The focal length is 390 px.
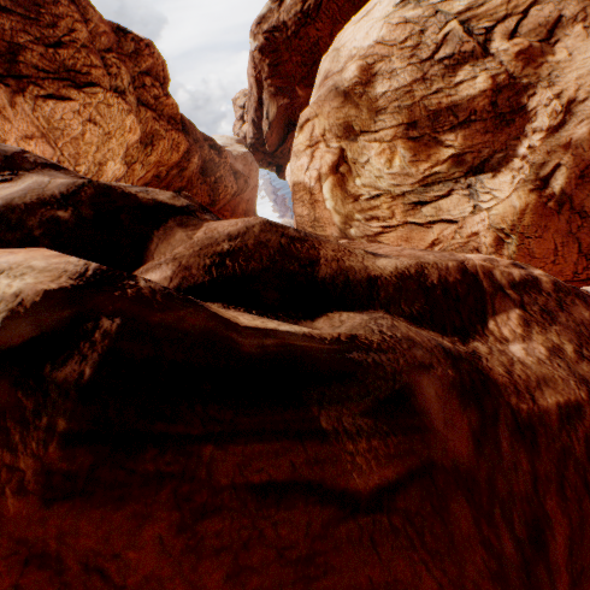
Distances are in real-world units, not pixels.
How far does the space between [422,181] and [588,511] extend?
75.1ft

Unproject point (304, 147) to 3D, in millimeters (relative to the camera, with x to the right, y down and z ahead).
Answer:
(750, -10785, 28515)

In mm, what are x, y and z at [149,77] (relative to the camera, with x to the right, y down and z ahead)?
(-10632, -16033, 29331)

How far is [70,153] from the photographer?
24.5 m

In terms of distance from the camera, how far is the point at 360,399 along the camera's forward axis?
11.5 ft

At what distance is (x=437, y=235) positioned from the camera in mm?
23934

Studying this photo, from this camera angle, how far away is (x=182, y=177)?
36297 mm

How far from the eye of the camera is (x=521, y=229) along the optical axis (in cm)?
2154

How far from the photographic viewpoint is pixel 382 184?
25.3m

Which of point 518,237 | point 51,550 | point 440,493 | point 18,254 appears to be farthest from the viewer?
point 518,237

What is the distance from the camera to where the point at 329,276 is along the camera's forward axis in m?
5.83

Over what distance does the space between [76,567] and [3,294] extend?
1.74m

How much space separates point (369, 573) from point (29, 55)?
3030cm

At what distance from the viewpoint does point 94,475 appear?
2.19m

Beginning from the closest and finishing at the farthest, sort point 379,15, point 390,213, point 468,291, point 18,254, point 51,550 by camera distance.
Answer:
1. point 51,550
2. point 18,254
3. point 468,291
4. point 390,213
5. point 379,15

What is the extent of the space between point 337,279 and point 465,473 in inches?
120

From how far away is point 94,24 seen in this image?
25.8 metres

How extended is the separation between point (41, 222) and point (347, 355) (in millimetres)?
4954

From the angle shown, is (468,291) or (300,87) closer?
(468,291)

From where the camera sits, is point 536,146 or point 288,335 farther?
point 536,146

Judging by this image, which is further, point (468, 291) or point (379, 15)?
point (379, 15)

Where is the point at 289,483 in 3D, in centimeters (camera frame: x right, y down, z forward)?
(-3, 127, 256)

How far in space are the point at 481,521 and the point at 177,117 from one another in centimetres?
3529
